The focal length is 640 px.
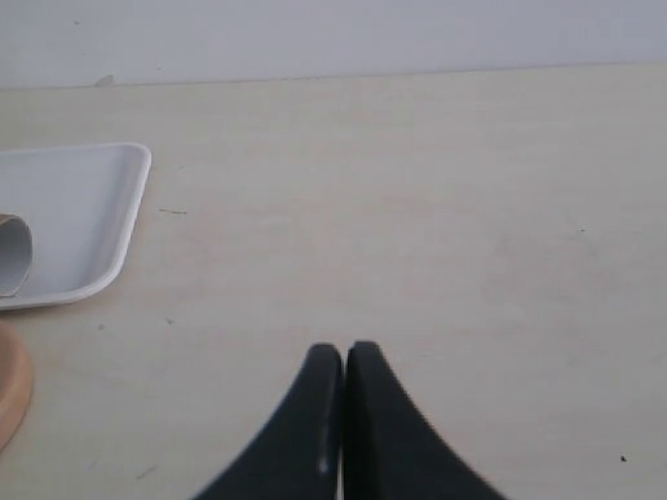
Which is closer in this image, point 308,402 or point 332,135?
point 308,402

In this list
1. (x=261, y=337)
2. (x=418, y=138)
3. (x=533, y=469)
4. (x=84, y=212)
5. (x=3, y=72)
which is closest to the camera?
(x=533, y=469)

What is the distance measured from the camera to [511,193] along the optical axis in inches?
19.27

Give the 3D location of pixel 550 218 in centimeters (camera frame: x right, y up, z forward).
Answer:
(15.7, 2.3, 45.9)

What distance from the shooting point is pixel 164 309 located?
40.2 cm

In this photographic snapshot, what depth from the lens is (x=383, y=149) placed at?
556 millimetres

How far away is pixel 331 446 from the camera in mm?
85

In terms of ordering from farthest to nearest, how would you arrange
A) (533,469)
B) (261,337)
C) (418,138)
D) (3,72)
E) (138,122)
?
(3,72), (138,122), (418,138), (261,337), (533,469)

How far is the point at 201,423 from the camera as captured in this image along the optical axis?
0.33 m

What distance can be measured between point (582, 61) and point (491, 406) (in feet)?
1.64

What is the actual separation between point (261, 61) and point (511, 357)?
17.79 inches

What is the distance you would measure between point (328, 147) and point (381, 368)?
0.47m

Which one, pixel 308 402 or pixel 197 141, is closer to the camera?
pixel 308 402

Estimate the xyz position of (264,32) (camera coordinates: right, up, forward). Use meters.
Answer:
(-0.072, 0.227, 0.660)

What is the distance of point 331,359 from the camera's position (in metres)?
0.11

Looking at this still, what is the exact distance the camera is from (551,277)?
408 millimetres

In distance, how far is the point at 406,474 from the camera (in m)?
0.08

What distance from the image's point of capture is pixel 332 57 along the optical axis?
26.70 inches

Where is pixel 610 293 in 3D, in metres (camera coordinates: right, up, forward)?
(0.171, -0.027, 0.394)

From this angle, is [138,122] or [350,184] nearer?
[350,184]

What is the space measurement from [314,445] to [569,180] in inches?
18.36

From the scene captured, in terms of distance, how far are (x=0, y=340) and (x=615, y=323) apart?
0.35 m

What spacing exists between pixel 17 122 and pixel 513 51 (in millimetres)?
514
